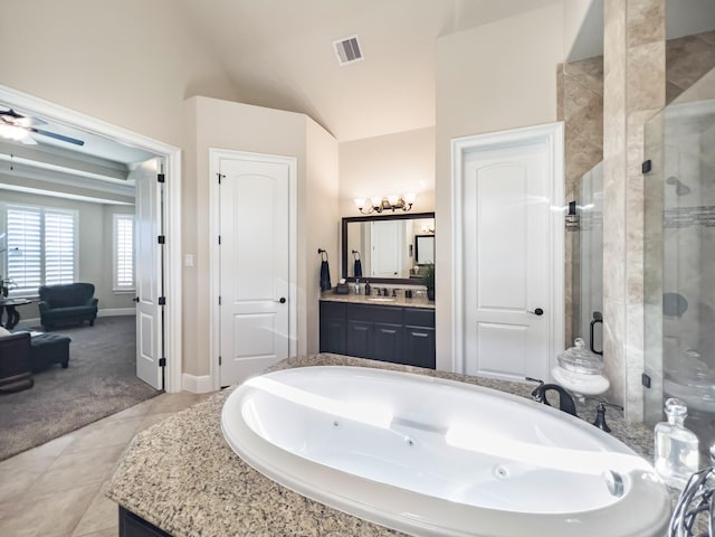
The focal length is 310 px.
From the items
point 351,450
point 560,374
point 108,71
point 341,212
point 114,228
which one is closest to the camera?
point 560,374

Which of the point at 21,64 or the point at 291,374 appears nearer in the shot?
the point at 291,374

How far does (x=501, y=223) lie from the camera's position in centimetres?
254

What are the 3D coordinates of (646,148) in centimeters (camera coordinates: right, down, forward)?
(114, -47, 122)

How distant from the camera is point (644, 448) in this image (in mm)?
1023

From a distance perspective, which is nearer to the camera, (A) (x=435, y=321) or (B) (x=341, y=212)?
(A) (x=435, y=321)

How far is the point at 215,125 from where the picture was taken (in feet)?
9.91

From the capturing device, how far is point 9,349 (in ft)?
9.77

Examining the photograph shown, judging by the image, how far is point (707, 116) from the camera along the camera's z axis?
130 cm

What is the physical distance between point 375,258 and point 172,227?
2192mm

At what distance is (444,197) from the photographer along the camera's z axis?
2613mm

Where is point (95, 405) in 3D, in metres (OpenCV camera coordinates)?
(-2.35, 1.23, 2.77)

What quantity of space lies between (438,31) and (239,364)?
357 centimetres

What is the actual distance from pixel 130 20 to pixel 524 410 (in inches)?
153

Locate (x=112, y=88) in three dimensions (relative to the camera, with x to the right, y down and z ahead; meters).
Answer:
(-1.94, -1.42, 2.45)

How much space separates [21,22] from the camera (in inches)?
76.5

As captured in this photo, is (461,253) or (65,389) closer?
(461,253)

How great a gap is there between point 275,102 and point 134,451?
372cm

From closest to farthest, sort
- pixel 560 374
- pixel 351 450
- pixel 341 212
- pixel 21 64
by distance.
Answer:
1. pixel 560 374
2. pixel 351 450
3. pixel 21 64
4. pixel 341 212

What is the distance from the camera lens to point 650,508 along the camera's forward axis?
734 mm

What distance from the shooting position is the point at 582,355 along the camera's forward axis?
129 centimetres

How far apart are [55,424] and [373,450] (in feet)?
8.67

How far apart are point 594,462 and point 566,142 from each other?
2.15m
